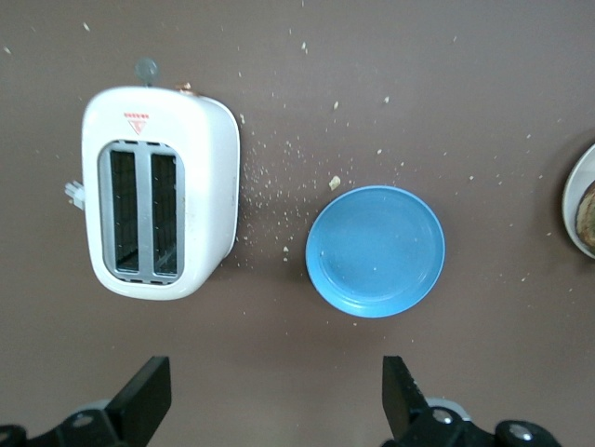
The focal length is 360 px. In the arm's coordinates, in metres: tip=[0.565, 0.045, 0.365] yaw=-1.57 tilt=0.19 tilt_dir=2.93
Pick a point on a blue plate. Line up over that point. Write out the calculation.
Blue plate: pixel (375, 247)
Spot straight below the gripper: (303, 200)
Error right in the image ≈ 0.104 m
Error up in the image ≈ -0.069 m
Image right, in the arm's axes = (cos(yaw), sin(yaw)) = (cos(-1.57), sin(-1.57)) = (0.001, -1.000)
Image up, in the arm's axes = (-sin(yaw), cos(yaw)) = (1.000, 0.001)
Move = error right × image right + error up × image up = 0.104 × (0.001, -1.000) + (-0.069) × (1.000, 0.001) = (-0.069, -0.104) m
Target = tip + move = (0.565, 0.045) + (-0.069, -0.104) = (0.496, -0.059) m
Length of the move = √((-0.069)² + (-0.104)²) = 0.125 m
Lined up to begin with (within 0.02 m)? 0.125 ≥ 0.02, so no
